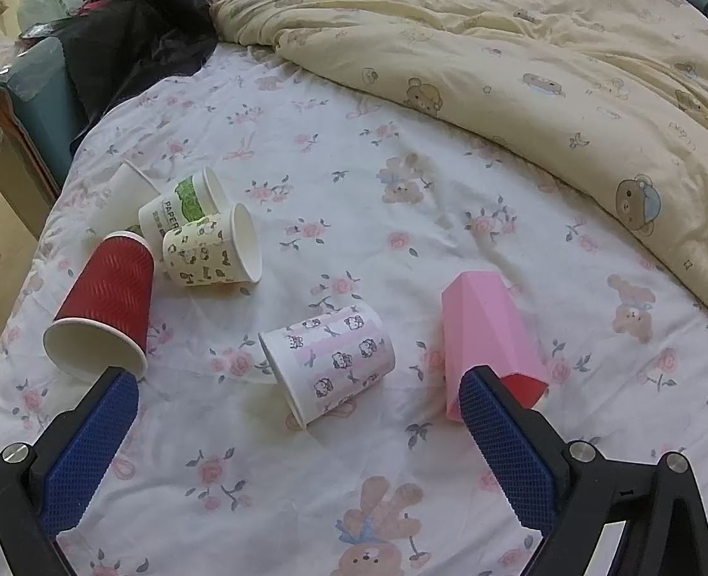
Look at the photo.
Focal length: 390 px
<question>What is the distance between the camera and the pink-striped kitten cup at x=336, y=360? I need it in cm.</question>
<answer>23.2</answer>
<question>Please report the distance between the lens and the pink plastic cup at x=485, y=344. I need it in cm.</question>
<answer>23.5</answer>
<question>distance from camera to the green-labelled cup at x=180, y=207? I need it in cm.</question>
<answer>33.5</answer>
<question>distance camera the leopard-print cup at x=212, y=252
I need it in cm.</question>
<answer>30.0</answer>
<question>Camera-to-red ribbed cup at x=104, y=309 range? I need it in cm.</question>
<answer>24.4</answer>
